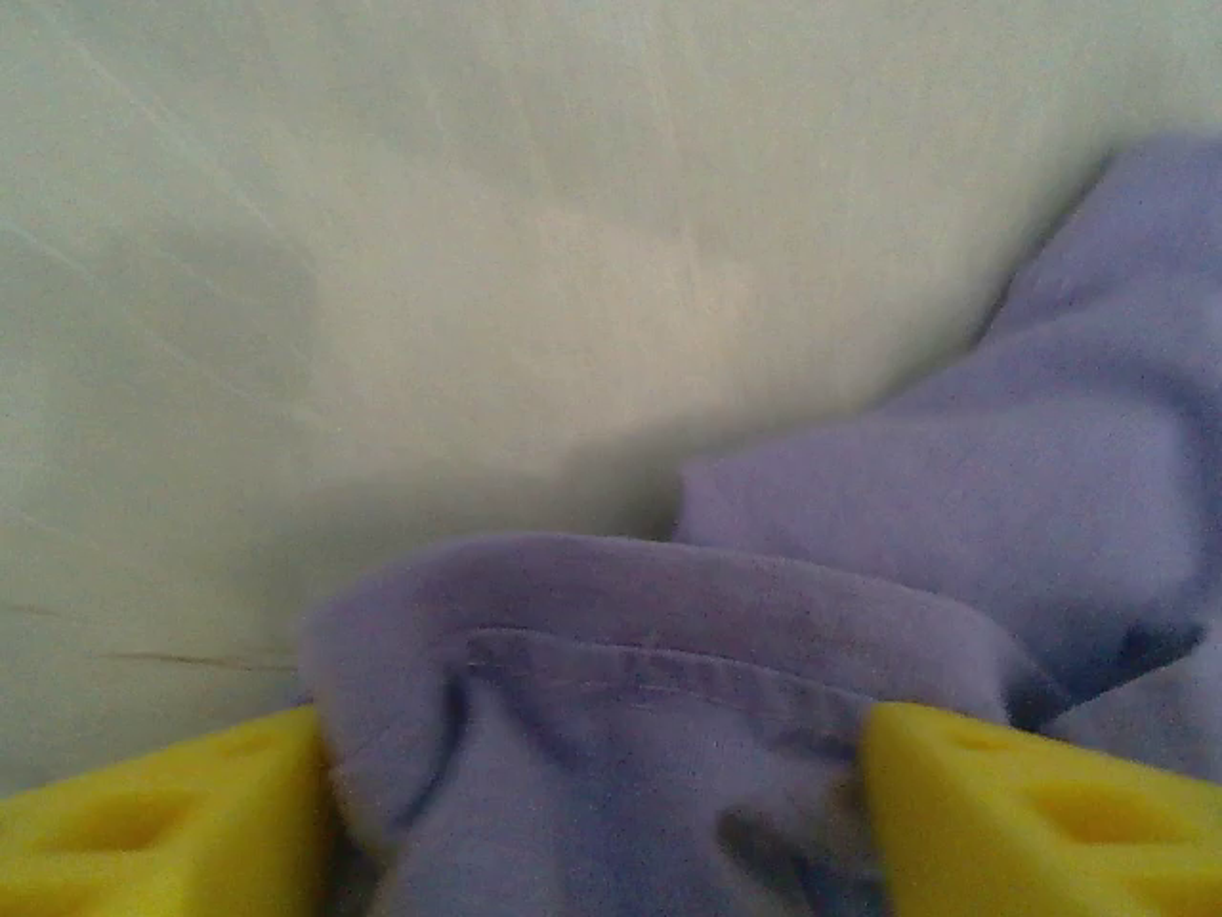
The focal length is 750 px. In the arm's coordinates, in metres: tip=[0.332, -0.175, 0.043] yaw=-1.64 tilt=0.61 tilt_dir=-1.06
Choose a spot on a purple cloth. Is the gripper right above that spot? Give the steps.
Purple cloth: pixel (575, 725)
Where the gripper would land: (606, 745)
Gap right in the picture: about -0.007 m
Gap up in the picture: about 0.006 m
Picture right, in the arm's axes = (cos(yaw), sin(yaw)) = (cos(-1.64), sin(-1.64)) = (-0.069, -0.998)
Picture up, in the arm's axes = (-sin(yaw), cos(yaw)) = (0.998, -0.069)
Move = gap right * picture right + gap up * picture up = -0.007 * (-0.069, -0.998) + 0.006 * (0.998, -0.069) = (0.006, 0.007) m
New position = tip + move = (0.332, -0.175) + (0.006, 0.007) = (0.338, -0.168) m
Length of the move = sqrt(0.006^2 + 0.007^2) = 0.009 m
Lined up (within 0.02 m)? 0.009 < 0.02, so yes
